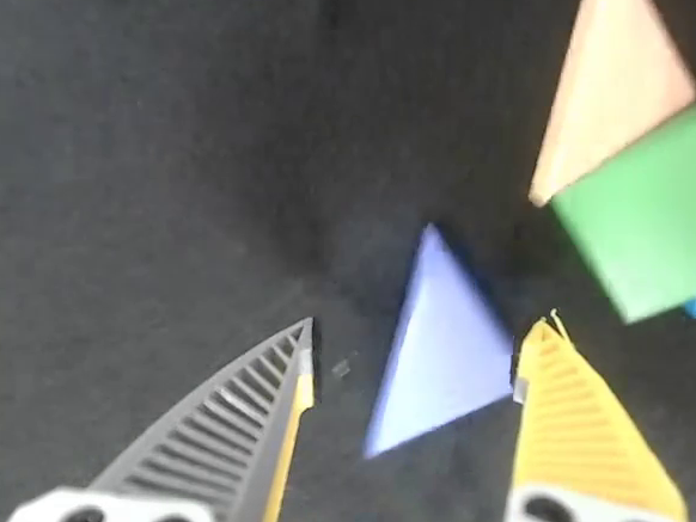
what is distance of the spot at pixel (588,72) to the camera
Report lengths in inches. 4.1 inches
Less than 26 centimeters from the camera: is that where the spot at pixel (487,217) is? yes
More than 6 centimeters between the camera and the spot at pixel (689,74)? yes
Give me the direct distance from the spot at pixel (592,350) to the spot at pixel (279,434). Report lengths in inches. 3.3 inches
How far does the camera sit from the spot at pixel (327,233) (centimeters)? 12.2 centimeters
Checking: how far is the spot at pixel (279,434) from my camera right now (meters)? 0.096 meters
